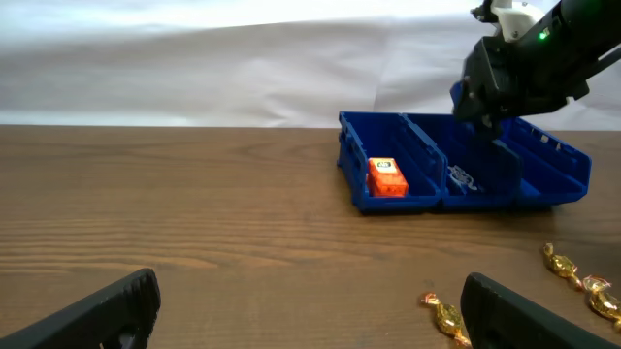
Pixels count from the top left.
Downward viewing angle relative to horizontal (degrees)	32
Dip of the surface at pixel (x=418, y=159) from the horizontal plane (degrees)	86
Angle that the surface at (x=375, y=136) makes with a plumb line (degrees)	3
